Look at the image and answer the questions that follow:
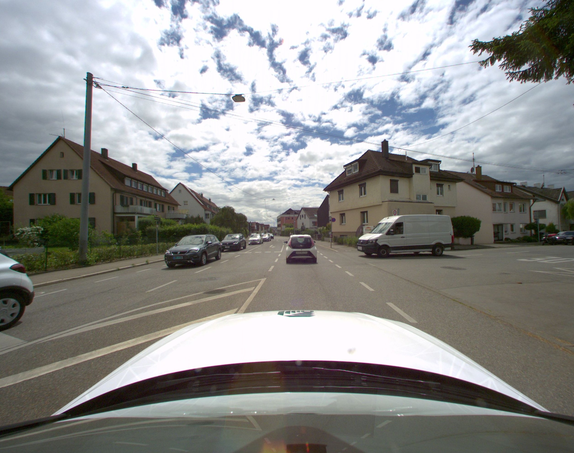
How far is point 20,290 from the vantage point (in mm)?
4166

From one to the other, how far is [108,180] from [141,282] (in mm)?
26601

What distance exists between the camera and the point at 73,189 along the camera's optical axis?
85.3 ft

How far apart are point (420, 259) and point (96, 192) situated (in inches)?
1297

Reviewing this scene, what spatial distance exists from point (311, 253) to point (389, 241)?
17.1 ft

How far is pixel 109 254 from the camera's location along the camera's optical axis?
13.6m

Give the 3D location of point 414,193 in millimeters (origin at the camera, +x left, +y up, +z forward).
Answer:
(-12788, 3285, 21721)

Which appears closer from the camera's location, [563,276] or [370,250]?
[563,276]

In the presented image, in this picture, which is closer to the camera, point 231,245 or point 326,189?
point 231,245

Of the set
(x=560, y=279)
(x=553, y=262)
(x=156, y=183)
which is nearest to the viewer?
(x=560, y=279)

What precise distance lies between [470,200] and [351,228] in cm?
1762

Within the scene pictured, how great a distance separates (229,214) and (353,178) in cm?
2928

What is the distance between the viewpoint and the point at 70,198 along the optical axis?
25.8 m

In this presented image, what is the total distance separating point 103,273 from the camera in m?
9.90

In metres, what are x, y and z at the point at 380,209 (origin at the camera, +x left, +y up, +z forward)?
(-8.96, 1.57, 21.02)

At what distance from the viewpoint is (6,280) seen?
3.98 metres

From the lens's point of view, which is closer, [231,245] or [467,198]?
[231,245]

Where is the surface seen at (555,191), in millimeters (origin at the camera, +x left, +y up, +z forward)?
(-43382, 5612, 34496)

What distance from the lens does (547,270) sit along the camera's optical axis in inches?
322

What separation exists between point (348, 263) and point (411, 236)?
5.21 meters

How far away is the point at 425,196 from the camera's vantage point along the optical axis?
22.3m

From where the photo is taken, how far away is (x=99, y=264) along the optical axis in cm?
1200

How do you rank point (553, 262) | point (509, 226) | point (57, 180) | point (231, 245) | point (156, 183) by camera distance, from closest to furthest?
point (553, 262) → point (231, 245) → point (57, 180) → point (509, 226) → point (156, 183)
